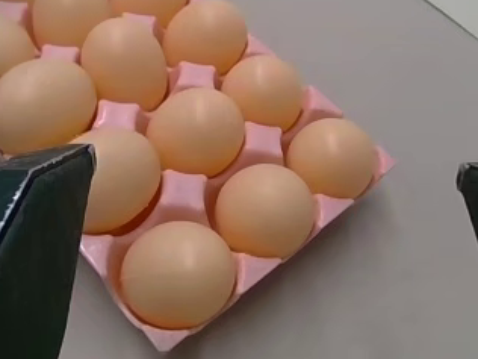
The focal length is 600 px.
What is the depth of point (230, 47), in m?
0.31
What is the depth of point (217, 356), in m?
0.23
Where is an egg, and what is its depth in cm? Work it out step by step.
Pixel: (179, 270)
Edges: (120, 274), (235, 274)
Apparent size = 235 - 120 = 115 px
Physical size: about 4.1 cm
Distance = focal length * physical size / apparent size = 600 * 4.1 / 115 = 21.4 cm
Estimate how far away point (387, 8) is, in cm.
40.3
